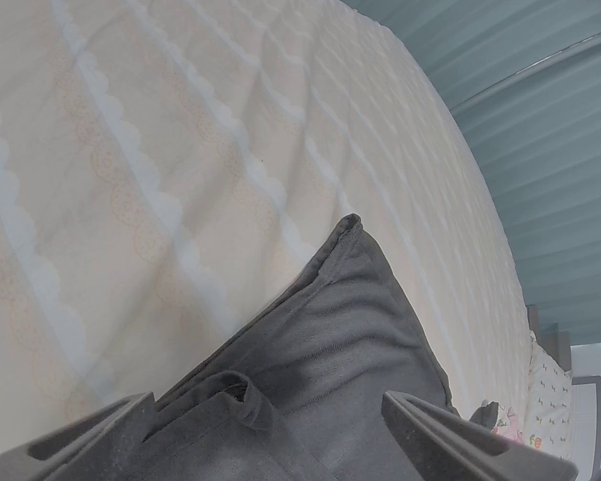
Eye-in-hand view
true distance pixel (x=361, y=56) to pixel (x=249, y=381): 581 mm.
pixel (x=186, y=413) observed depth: 100 mm.
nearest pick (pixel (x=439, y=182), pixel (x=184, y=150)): Pixel (x=184, y=150).
